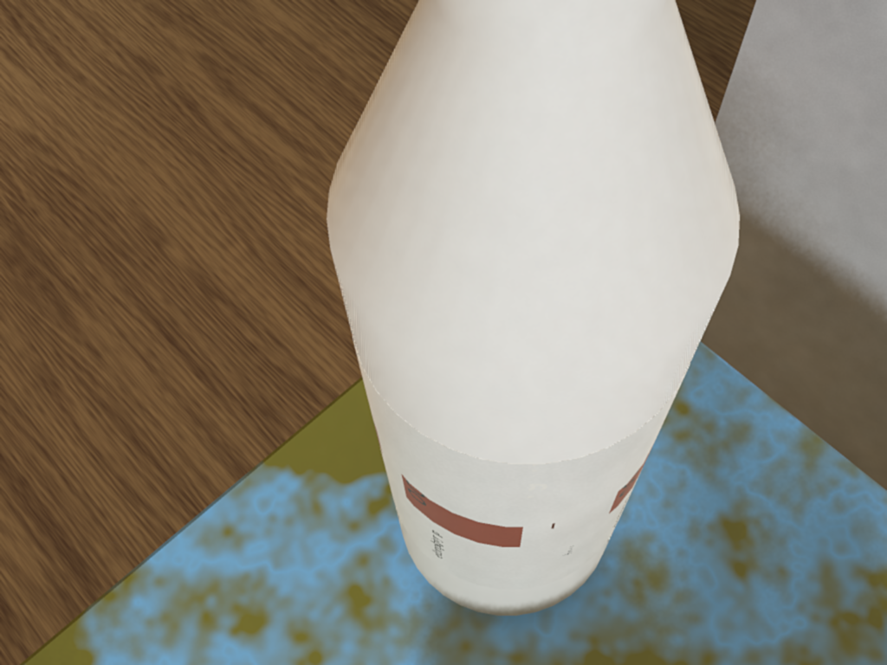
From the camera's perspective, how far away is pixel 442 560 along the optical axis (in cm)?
27.8

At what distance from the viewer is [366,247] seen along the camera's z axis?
156 millimetres

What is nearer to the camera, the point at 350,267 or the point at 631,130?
the point at 631,130

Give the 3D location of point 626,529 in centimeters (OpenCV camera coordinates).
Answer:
(6.5, 7.0, 33.1)

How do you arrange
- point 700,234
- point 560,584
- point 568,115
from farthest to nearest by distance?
point 560,584 → point 700,234 → point 568,115

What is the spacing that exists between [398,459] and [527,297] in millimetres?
91

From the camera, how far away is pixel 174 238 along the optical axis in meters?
1.370

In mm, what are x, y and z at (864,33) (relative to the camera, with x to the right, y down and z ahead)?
(181, -129, 400)

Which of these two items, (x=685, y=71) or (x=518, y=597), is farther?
(x=518, y=597)

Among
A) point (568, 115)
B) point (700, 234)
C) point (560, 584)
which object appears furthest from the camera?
point (560, 584)

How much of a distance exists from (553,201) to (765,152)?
0.400m

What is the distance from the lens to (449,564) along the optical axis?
27.6 cm

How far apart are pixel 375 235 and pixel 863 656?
0.819 ft

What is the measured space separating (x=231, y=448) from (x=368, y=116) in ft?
3.626

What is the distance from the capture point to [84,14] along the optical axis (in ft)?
5.237

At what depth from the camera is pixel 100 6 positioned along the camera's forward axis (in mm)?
1604

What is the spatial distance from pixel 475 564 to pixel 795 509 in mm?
136

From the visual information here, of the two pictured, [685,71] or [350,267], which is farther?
[350,267]

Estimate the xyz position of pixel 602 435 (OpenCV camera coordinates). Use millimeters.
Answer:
(31, 20, 180)

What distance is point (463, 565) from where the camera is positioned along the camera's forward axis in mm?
269

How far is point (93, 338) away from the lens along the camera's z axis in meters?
1.295

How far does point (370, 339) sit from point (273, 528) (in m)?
0.185

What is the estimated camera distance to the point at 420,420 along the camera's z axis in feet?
0.603
